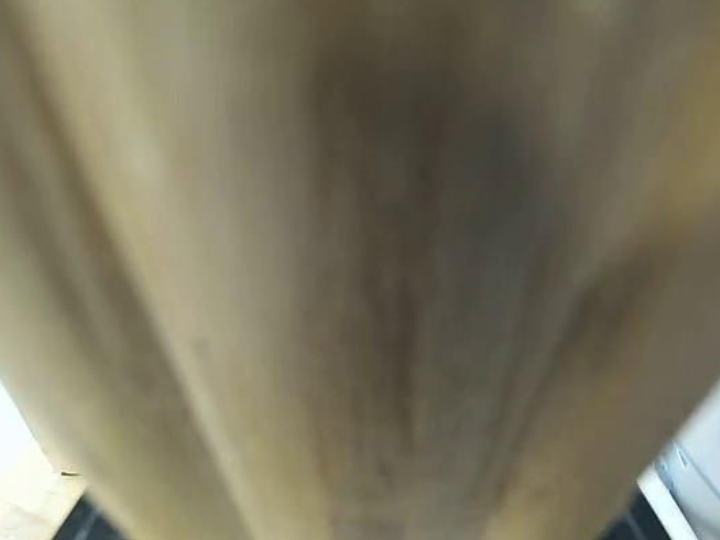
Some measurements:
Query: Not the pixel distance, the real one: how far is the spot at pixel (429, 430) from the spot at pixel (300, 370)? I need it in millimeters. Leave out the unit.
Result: 26
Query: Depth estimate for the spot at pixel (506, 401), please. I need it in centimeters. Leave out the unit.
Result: 7.1
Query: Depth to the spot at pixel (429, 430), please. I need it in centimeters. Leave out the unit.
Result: 6.9
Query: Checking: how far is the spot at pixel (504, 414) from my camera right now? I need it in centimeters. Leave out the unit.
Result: 7.0
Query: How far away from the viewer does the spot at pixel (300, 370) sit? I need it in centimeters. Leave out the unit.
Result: 7.6
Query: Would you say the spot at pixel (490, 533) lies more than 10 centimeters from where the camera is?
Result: No.
